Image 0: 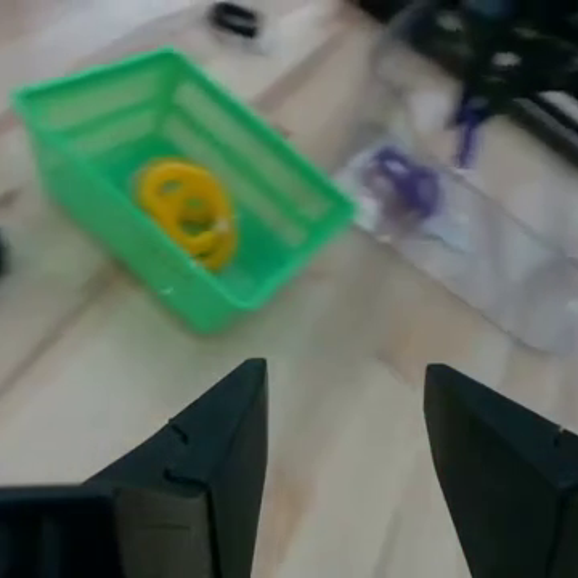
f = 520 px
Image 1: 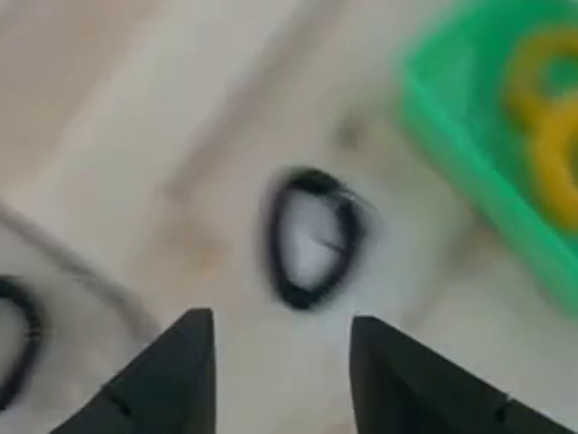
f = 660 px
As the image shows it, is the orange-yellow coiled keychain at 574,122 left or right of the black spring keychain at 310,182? Right.
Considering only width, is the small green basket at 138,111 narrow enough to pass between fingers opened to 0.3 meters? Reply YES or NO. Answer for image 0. YES.
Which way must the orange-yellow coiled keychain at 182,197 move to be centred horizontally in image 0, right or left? Right.
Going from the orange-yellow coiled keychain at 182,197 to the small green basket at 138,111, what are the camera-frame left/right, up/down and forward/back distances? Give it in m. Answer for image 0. 0.032 meters left; 0.059 meters up; 0.019 meters forward.
